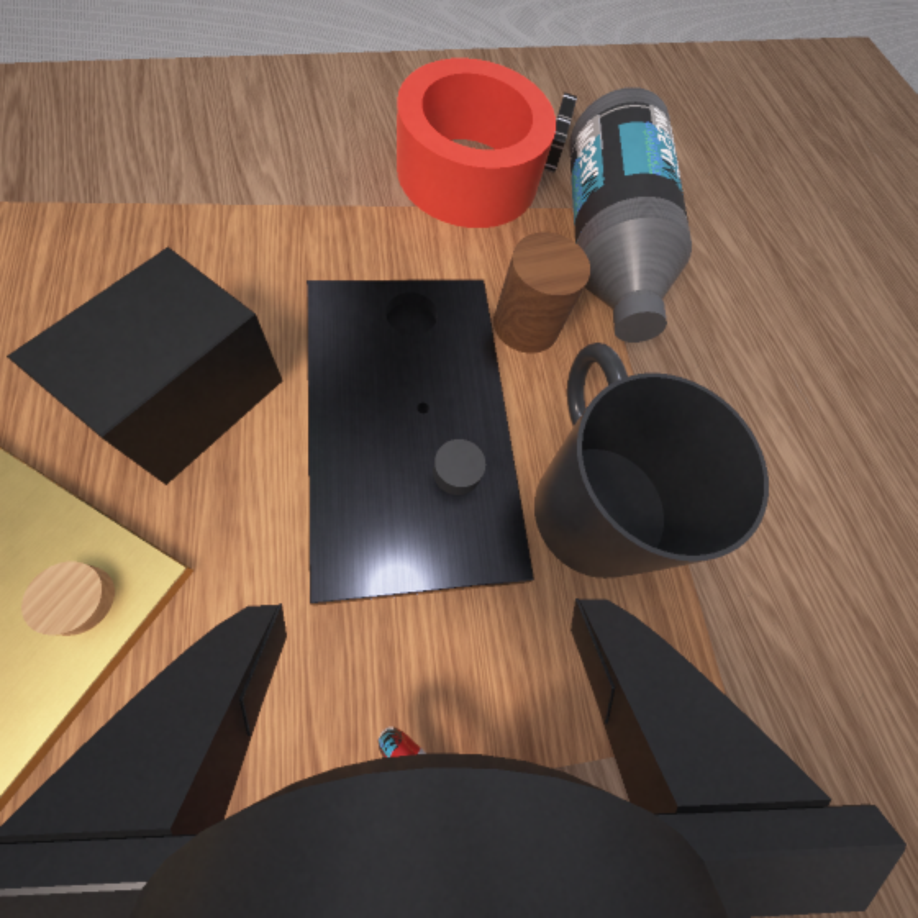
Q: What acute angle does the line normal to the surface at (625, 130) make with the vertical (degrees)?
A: 22
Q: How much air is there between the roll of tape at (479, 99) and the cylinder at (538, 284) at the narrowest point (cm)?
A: 6
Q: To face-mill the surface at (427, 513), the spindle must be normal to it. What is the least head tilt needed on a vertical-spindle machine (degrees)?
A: 0
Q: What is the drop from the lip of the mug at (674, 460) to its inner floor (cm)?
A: 8
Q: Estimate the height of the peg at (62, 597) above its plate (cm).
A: 1
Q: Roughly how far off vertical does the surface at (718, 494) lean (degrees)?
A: 3
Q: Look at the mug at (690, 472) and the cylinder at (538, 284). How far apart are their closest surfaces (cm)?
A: 3
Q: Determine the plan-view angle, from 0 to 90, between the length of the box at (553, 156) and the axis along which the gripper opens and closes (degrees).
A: 74
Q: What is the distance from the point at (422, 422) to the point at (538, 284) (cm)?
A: 10
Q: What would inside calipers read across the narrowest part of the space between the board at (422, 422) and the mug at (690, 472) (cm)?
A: 1
